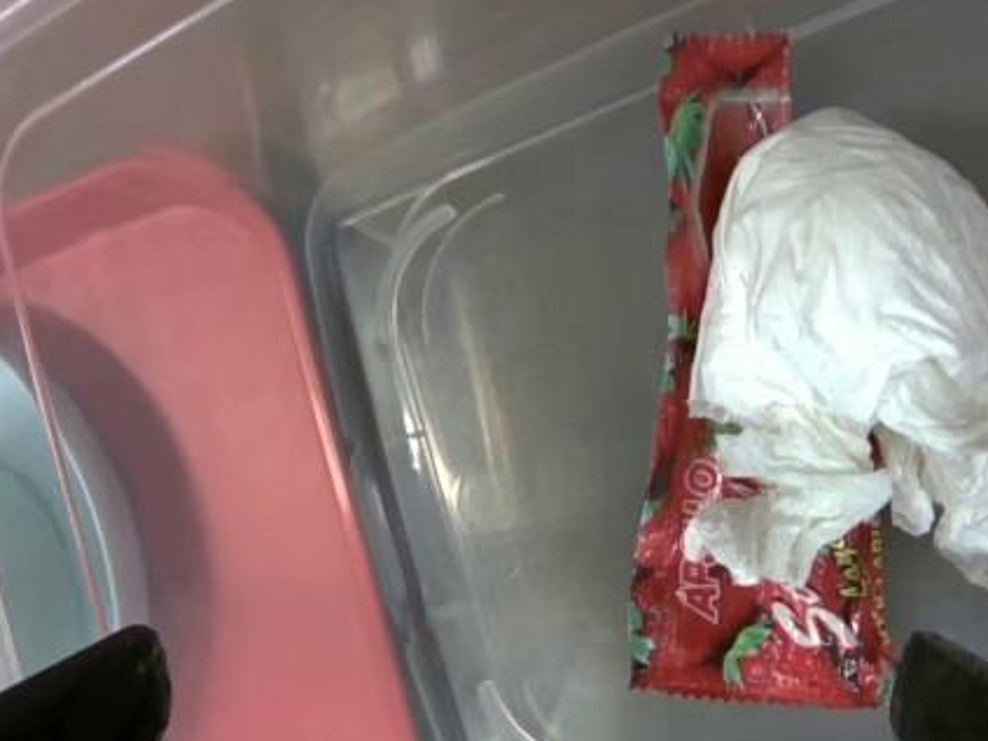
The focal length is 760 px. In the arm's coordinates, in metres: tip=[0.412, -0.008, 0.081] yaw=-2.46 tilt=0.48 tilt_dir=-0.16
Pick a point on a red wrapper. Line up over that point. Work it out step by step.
Red wrapper: at (767, 643)
Spot straight below the gripper: (639, 527)
Gap right in the image ≈ 0.027 m
Gap up in the image ≈ -0.022 m
Image right, in the arm's axes = (cos(yaw), sin(yaw)) = (cos(-2.46), sin(-2.46)) = (-0.777, -0.630)
Image up, in the arm's axes = (-sin(yaw), cos(yaw)) = (0.630, -0.777)
Move = gap right × image right + gap up × image up = 0.027 × (-0.777, -0.630) + (-0.022) × (0.630, -0.777) = (-0.035, 0.000) m
New position = tip + move = (0.412, -0.008) + (-0.035, 0.000) = (0.377, -0.008) m
Length of the move = √((-0.035)² + 0.000²) = 0.035 m
Lined up before the move (within 0.02 m)? 0.035 ≥ 0.02, so no
